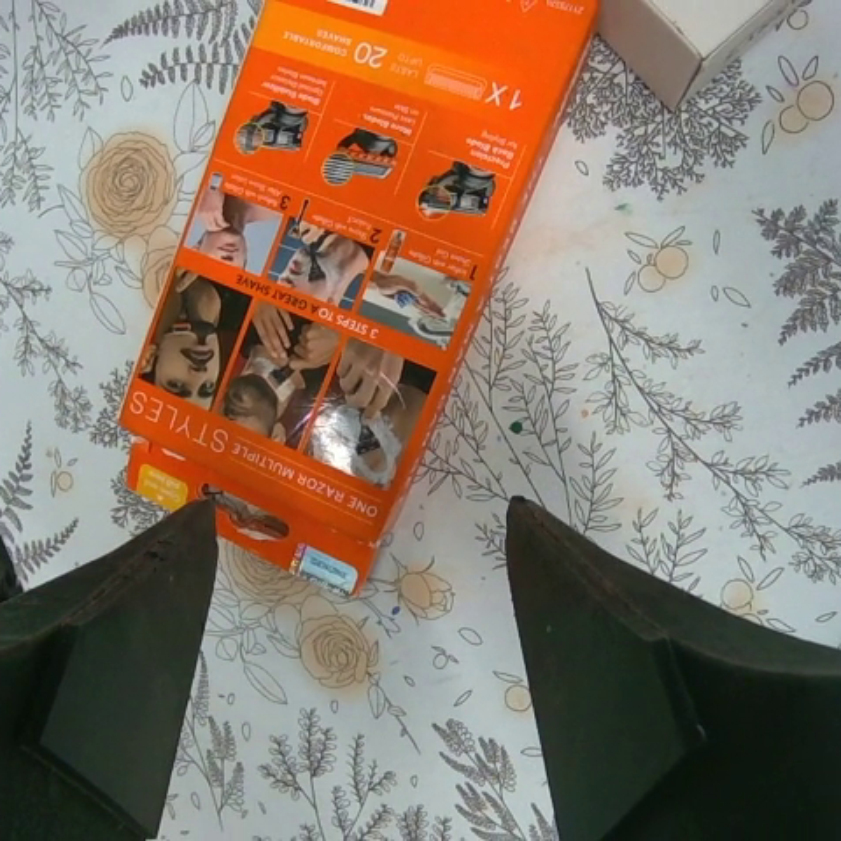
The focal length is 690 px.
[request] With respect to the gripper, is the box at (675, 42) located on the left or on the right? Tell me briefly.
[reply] The box at (675, 42)? right.
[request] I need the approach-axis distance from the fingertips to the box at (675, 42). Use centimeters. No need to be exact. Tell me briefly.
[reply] Roughly 11 cm.
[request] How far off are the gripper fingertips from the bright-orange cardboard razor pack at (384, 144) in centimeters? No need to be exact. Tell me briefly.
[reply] 12 cm, roughly.
